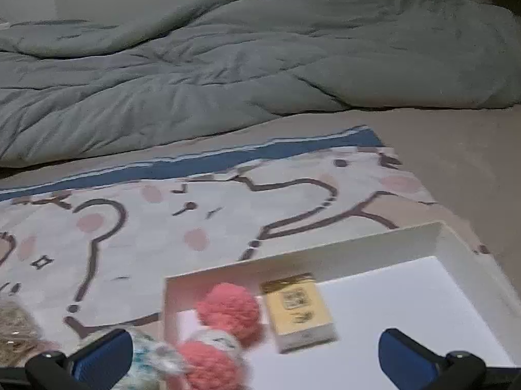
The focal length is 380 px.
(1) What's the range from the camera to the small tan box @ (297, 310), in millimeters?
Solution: 347 mm.
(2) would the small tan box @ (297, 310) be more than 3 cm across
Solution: Yep.
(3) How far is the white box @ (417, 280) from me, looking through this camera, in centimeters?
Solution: 39.6 cm.
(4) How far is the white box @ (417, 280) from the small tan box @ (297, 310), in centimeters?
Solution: 14.9 cm.
